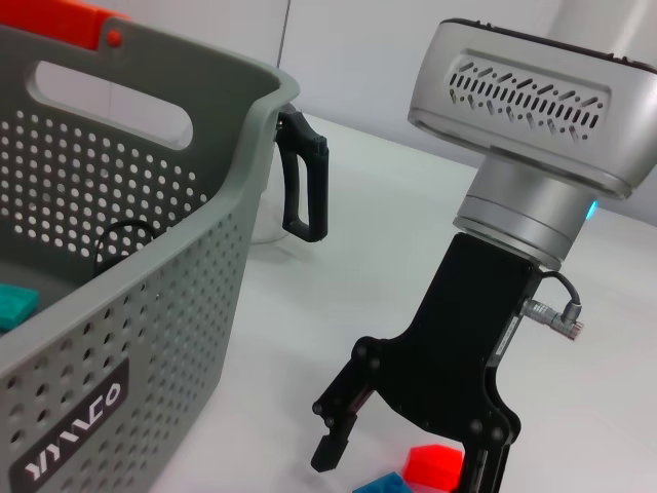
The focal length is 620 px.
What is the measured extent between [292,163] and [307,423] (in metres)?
0.235

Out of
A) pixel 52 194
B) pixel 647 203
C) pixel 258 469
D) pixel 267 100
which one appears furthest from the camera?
pixel 647 203

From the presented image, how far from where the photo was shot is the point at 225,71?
1.109ft

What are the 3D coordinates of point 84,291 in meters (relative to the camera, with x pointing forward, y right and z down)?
(0.187, -0.071, 0.012)

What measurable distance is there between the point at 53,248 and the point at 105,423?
229 millimetres

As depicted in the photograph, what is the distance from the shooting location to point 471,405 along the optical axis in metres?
0.282

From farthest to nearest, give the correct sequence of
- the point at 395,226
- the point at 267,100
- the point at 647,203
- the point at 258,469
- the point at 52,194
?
the point at 647,203 > the point at 395,226 > the point at 52,194 > the point at 258,469 > the point at 267,100

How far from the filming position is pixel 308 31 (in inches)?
35.71

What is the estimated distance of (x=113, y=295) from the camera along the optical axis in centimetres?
19.0

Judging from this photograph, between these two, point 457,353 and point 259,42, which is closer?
point 457,353

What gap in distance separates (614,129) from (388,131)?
0.716m

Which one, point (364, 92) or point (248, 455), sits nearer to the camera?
point (248, 455)

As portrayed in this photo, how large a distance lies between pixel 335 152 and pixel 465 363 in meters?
0.579

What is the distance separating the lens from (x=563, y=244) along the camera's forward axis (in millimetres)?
281

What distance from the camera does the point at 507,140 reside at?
25.7 centimetres

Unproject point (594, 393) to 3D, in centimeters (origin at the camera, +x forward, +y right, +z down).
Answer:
(48.6, 21.0, 11.0)

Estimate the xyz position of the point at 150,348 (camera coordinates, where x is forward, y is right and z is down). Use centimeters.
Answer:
(24.7, -6.8, 3.9)

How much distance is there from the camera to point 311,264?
560 millimetres

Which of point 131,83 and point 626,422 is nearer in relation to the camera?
point 131,83

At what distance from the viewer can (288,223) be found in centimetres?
55.8

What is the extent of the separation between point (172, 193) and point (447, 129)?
0.184m

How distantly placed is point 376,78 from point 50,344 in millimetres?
806

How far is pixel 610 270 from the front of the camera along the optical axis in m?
0.699
